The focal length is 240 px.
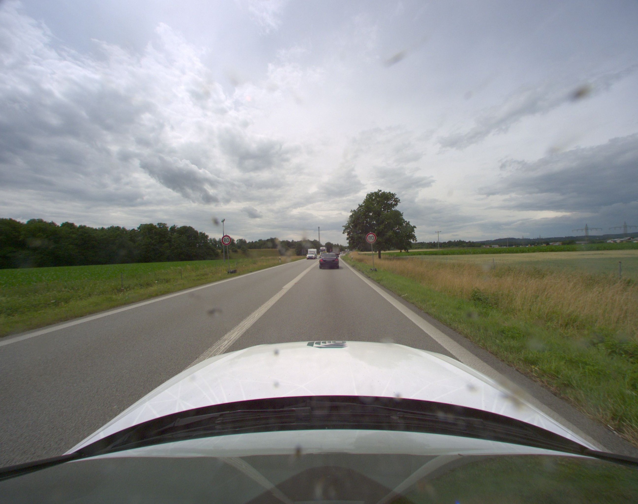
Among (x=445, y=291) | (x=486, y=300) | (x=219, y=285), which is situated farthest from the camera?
(x=219, y=285)

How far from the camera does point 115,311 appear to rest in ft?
21.4

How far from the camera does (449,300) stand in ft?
23.5

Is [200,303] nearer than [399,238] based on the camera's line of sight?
Yes

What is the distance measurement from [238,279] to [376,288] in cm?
847

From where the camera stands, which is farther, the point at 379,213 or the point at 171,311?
the point at 379,213

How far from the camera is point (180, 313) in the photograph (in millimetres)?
6235

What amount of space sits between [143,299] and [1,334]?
3.56 metres

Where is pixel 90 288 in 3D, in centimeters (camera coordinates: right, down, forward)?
(-1332, 213, 1364)

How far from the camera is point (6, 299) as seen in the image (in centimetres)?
1002

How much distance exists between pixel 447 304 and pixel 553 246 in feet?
202

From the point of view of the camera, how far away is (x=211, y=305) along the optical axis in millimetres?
7161

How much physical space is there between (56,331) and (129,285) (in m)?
11.2

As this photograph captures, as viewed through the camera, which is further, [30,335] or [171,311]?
[171,311]

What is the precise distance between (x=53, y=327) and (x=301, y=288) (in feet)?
22.8

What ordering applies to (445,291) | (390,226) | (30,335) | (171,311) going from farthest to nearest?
(390,226) > (445,291) > (171,311) > (30,335)

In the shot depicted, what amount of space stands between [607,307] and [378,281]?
7583 millimetres

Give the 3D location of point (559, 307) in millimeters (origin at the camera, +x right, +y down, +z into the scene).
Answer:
(5458, 1295, 5511)

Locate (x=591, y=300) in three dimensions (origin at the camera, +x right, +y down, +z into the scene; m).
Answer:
(6.21, 1.14, 5.53)

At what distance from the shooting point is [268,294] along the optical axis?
8857 millimetres

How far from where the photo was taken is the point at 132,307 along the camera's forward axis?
6.98 metres

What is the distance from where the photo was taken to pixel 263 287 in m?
10.8

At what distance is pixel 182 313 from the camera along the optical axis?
6.24 m
